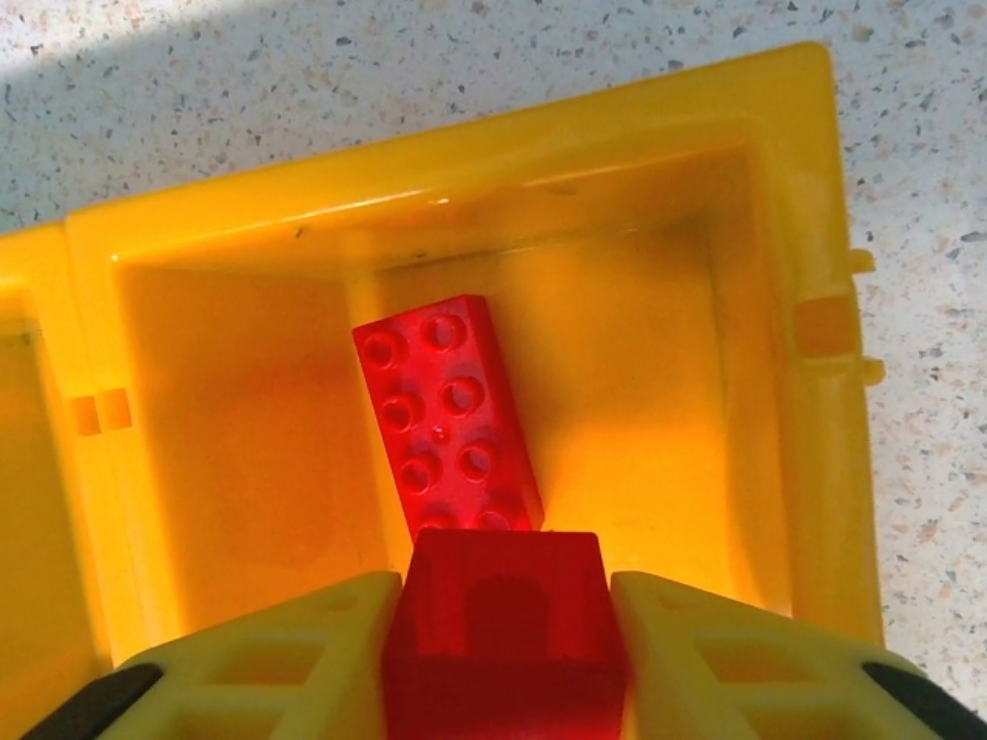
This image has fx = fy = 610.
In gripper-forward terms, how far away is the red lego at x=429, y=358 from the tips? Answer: Approx. 6.5 centimeters
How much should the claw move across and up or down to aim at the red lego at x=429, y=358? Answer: Left: 1.8 centimeters, up: 1.1 centimeters
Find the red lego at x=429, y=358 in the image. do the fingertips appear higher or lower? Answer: Lower
